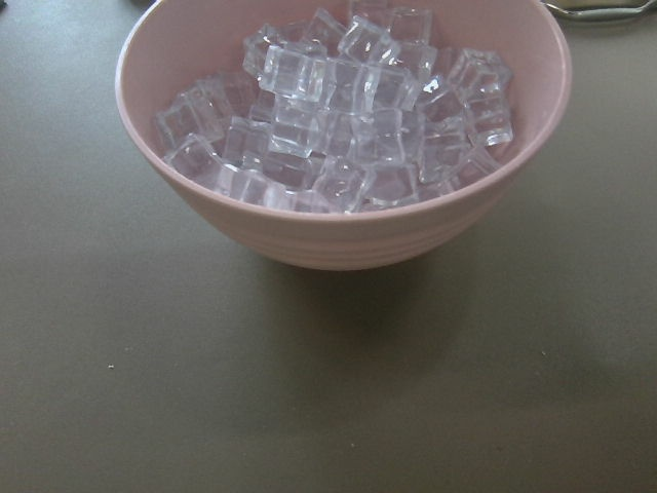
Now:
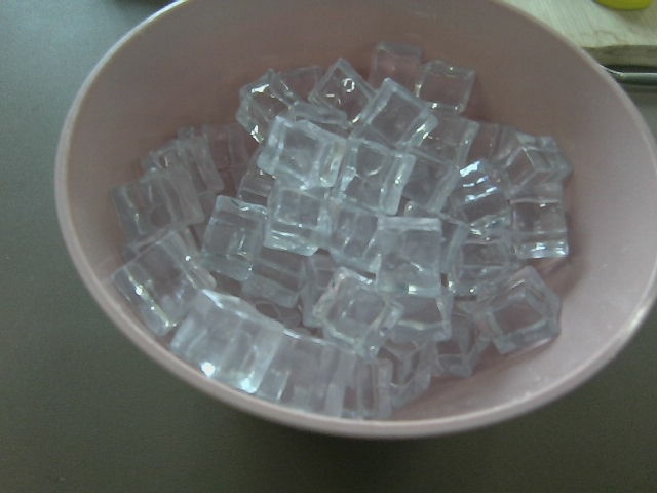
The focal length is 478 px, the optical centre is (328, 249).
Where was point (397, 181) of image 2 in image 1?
[368, 88]
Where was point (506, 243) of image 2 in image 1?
[462, 134]
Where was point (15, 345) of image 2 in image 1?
[87, 261]
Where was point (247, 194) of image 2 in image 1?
[256, 119]
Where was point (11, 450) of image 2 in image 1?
[91, 331]
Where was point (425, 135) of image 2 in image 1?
[392, 59]
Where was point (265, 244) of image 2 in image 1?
[271, 149]
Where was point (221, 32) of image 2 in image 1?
out of view
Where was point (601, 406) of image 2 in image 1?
[561, 269]
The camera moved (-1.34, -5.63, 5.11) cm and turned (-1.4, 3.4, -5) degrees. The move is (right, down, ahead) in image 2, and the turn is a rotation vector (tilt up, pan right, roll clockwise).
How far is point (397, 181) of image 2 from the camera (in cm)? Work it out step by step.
Match in image 1: (368, 88)
Lens distortion: small
Without the rotation = (368, 88) rotated by (1.4, -3.4, 5) degrees = (354, 78)
Parallax in y = 78 - 181 = -103 px
Pixels from centre = 78 - 249 = -171 px
Depth = (focal length * move down - pixels from centre * move ahead) / parallax = (478 * (-5.63) - (-171) * 5.11) / (-103) = (-2691.14 - (-873.81)) / (-103) = -1817.33 / (-103) = 17.6 cm
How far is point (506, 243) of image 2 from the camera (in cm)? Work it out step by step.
Match in image 1: (462, 134)
Lens distortion: small
Without the rotation = (462, 134) rotated by (1.4, -3.4, 5) degrees = (442, 134)
Parallax in y = 134 - 243 = -109 px
Pixels from centre = 134 - 249 = -115 px
Depth = (focal length * move down - pixels from centre * move ahead) / parallax = (478 * (-5.63) - (-115) * 5.11) / (-109) = (-2691.14 - (-587.65)) / (-109) = -2103.49 / (-109) = 19.3 cm
